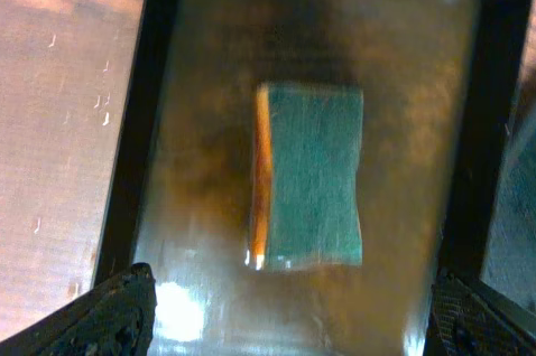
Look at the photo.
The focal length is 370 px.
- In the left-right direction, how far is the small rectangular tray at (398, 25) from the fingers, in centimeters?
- From here, 6.1 cm to the right.
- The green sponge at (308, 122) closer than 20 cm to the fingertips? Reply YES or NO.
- YES
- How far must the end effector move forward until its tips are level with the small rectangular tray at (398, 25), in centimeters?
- Around 15.6 cm forward.
